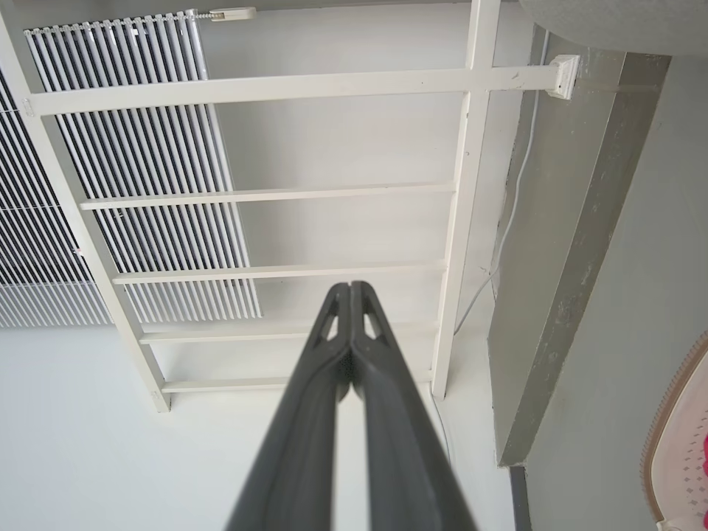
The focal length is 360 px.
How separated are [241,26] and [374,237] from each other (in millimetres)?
632

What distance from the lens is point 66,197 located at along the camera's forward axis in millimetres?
738

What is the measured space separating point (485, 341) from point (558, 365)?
29.9 centimetres

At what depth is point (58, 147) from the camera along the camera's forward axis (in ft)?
2.284

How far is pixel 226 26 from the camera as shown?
80.4cm

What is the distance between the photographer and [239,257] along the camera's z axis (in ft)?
3.020

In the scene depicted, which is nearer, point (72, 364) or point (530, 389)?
point (530, 389)

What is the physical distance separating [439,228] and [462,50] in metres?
0.455

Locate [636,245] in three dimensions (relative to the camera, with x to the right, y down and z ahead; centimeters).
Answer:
(47.0, -3.2, 60.7)

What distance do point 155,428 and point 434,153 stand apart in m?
1.140

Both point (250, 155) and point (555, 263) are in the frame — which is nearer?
point (555, 263)

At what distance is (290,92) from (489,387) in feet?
3.184

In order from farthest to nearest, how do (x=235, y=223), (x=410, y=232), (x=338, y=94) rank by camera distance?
(x=410, y=232), (x=235, y=223), (x=338, y=94)

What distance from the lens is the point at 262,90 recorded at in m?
0.645

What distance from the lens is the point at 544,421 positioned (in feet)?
3.053

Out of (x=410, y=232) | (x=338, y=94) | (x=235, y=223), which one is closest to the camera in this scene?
(x=338, y=94)

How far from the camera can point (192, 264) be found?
92.6 centimetres

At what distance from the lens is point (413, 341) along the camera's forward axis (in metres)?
1.095

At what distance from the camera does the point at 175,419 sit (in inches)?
41.84

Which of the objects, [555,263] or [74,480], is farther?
[74,480]

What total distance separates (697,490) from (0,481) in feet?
5.423

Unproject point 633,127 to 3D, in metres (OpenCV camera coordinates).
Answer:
(0.435, -0.215, 0.561)

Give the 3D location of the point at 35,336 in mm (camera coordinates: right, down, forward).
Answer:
(-1083, 243, 1142)
